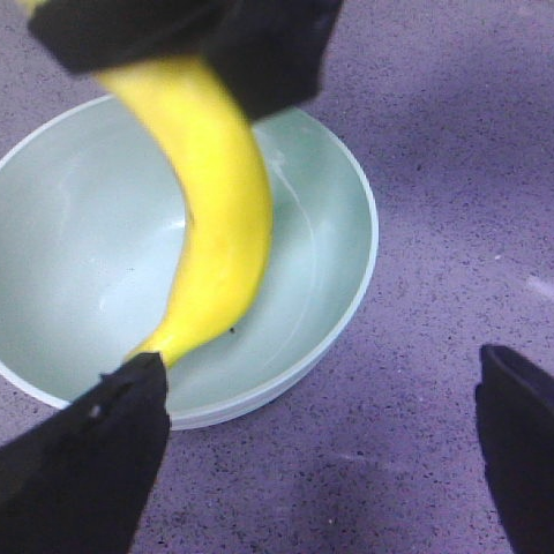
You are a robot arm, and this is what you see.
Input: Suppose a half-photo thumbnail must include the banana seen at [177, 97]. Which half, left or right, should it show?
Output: left
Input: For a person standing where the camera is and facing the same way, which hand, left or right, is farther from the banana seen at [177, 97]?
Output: right
